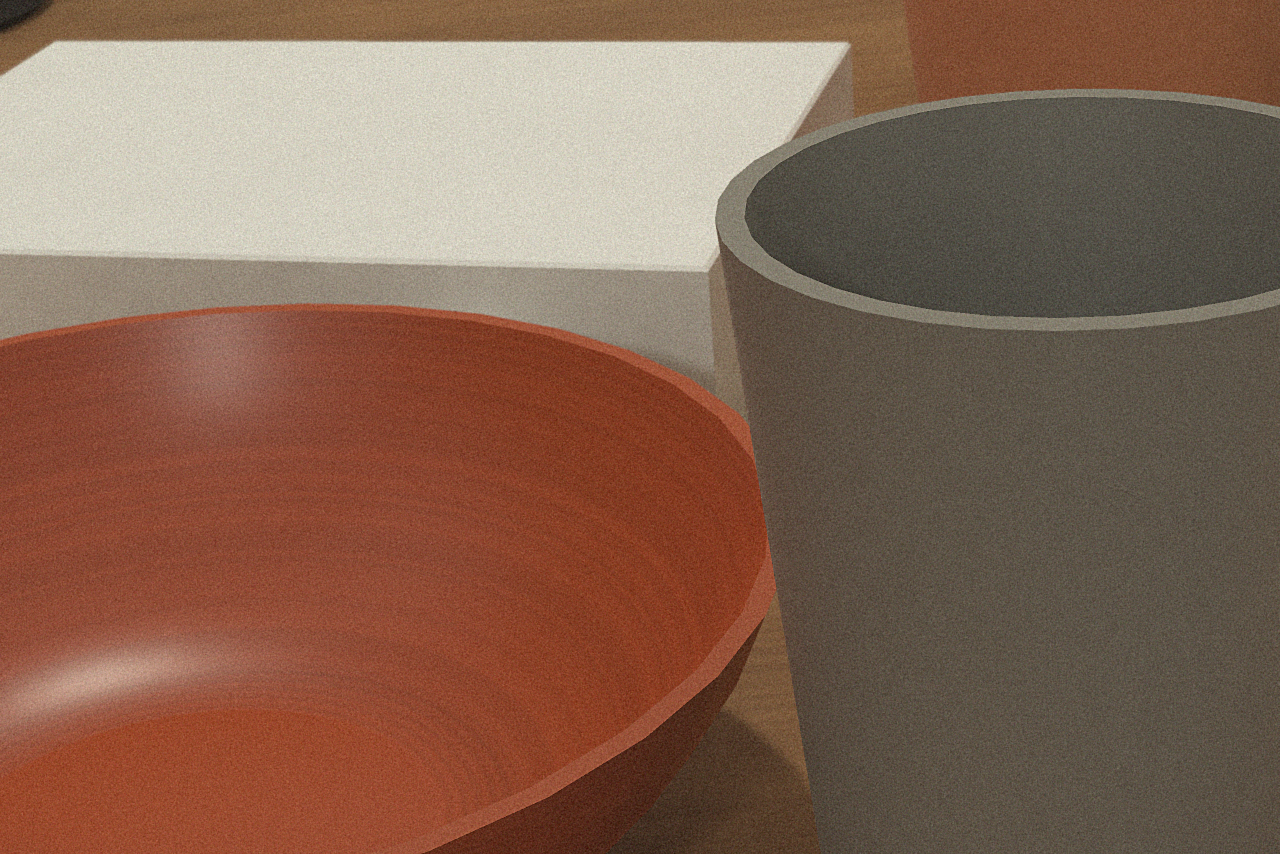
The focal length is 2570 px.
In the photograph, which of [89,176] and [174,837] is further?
[89,176]

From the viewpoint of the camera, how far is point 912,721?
0.840ft

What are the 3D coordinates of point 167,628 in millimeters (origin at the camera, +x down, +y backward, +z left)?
(32, -405, 74)

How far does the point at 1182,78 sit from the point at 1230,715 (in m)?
0.204

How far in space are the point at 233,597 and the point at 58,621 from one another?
0.090 ft

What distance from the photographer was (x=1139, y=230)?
0.290 metres

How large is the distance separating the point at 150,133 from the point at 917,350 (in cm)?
33.4

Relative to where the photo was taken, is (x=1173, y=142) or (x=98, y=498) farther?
(x=98, y=498)

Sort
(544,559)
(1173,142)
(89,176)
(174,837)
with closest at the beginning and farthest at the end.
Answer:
(1173,142) < (174,837) < (544,559) < (89,176)

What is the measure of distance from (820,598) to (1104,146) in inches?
2.61

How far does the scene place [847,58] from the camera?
1.831ft

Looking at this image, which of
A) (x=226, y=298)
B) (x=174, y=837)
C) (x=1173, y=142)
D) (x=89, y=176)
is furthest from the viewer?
(x=89, y=176)

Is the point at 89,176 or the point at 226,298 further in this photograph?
the point at 89,176

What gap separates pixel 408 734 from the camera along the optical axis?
0.381 meters

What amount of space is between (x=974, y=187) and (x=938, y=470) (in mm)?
62

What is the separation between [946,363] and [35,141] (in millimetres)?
347

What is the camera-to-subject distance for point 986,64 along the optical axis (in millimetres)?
440

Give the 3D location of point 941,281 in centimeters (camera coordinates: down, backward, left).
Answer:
(-1.7, -29.4, -3.4)

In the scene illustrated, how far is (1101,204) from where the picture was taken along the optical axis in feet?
0.954

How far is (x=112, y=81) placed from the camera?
575 millimetres

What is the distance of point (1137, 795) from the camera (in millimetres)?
253

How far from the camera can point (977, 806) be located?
25.7 cm

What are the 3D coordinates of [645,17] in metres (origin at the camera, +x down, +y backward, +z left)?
(-0.119, -0.747, -0.002)
